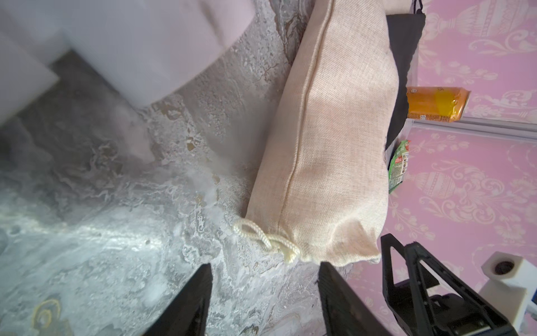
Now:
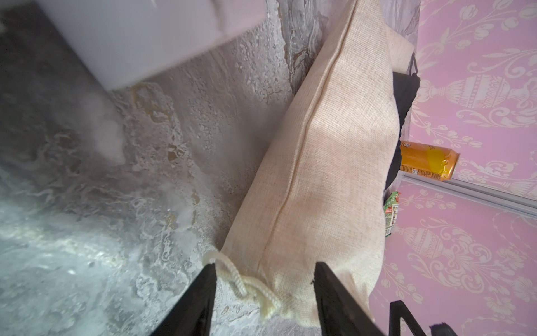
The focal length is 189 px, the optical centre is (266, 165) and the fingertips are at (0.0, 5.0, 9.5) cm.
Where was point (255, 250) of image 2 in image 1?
[274, 213]
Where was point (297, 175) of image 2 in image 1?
[301, 145]
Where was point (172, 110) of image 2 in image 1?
[183, 106]
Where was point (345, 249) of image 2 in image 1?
[350, 202]
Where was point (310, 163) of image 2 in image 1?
[312, 133]
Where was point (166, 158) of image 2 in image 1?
[186, 149]
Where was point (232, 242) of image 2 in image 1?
[253, 210]
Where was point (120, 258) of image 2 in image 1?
[167, 235]
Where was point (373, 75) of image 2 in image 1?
[367, 32]
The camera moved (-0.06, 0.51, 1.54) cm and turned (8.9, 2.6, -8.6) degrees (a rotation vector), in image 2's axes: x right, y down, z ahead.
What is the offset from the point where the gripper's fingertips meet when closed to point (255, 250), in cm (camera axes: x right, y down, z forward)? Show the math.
Same point in image 1: (274, 213)
Lens distortion: small
Without the rotation = (274, 213) rotated by (-8.9, -2.6, 8.6) degrees = (256, 246)
Shift in y = 246 - 250 = -4 px, too small to triangulate
Depth ≈ 11.4 cm
Right of the camera ≈ -0.6 cm
Down from the camera ≈ 4.8 cm
From the fingertips = (right, down, depth) - fingertips = (-0.6, 4.8, 11.4) - (0.0, 5.0, 9.5) = (-0.6, -0.2, 1.9) cm
Is that point where the fingertips would close? no
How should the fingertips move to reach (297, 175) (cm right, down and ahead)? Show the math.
Same point in image 1: (301, 145)
Lens distortion: small
Without the rotation = (301, 145) rotated by (-8.9, -2.6, 8.6) degrees = (293, 179)
Shift in x = 293 - 297 = -4 px, too small to triangulate
Depth ≈ 12.5 cm
Right of the camera = (x - centre x) · depth / focal length = (297 - 266) · 12.5 / 189 = 2.1 cm
Down from the camera = (y - centre y) · depth / focal length = (175 - 165) · 12.5 / 189 = 0.7 cm
From the fingertips = (right, down, depth) - fingertips = (2.1, 0.7, 12.5) - (0.0, 5.0, 9.5) = (2.1, -4.3, 3.0) cm
Is that point where the fingertips would close? no
